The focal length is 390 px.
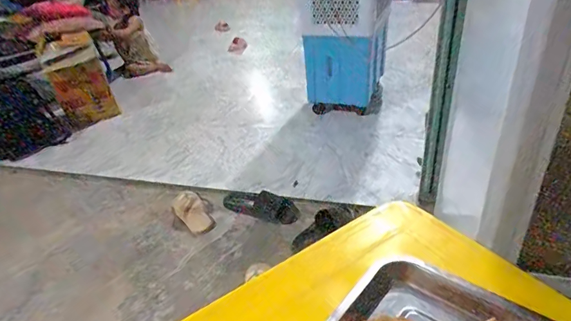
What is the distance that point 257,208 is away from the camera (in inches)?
54.10

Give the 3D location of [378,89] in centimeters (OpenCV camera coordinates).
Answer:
(50.6, -39.0, 214.5)

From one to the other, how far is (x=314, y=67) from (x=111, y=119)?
112.9cm

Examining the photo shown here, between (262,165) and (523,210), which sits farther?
(262,165)

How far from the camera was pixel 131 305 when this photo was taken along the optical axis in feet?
3.678

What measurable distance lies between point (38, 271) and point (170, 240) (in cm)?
43.5

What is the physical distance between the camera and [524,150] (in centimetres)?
48.8

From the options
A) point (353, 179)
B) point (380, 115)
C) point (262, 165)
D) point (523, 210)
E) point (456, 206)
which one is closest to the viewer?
point (523, 210)

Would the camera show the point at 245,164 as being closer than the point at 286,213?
No

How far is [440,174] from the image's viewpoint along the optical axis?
119.9 cm

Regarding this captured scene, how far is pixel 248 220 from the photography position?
132.9 cm

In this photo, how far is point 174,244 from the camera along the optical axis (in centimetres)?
132.2

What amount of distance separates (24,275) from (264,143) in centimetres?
105.2

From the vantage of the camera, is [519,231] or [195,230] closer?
[519,231]

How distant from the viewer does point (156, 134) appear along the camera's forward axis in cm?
190.9

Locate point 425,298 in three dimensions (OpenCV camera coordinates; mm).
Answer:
(152, 150, 422)

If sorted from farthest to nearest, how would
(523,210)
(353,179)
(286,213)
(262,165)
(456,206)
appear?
(262,165)
(353,179)
(286,213)
(456,206)
(523,210)

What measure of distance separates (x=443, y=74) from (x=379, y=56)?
88.9 centimetres

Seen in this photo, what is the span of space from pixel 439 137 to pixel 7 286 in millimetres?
1339

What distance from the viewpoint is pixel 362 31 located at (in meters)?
1.711

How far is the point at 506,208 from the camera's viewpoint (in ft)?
1.702

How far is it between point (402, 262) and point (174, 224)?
113.9 centimetres

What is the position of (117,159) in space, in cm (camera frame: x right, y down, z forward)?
(-78.1, -0.3, 182.7)
